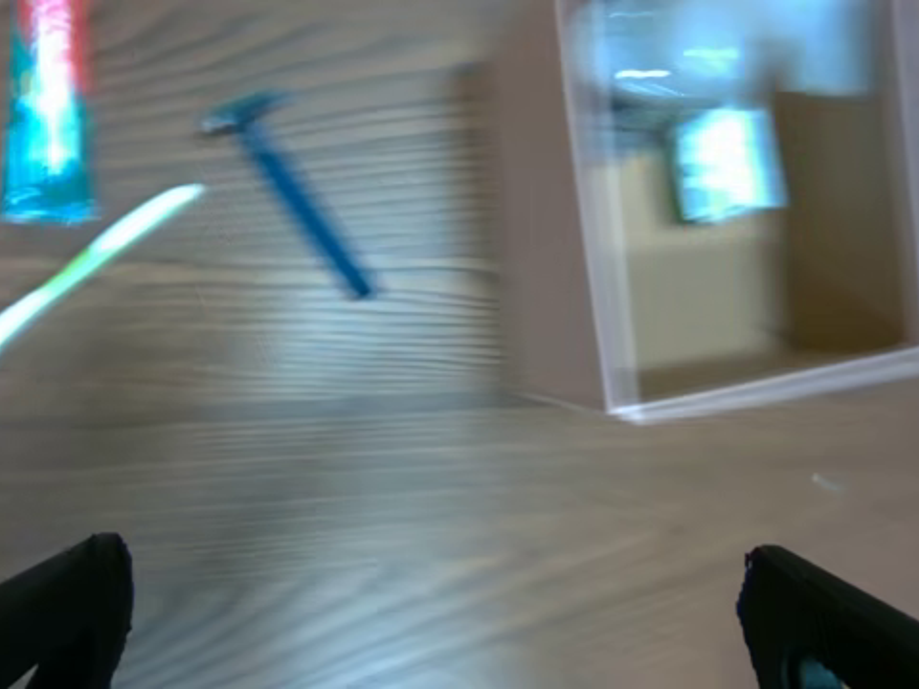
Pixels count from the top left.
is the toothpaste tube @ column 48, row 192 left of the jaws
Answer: Yep
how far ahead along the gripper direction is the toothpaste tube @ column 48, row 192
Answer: 0.203 m
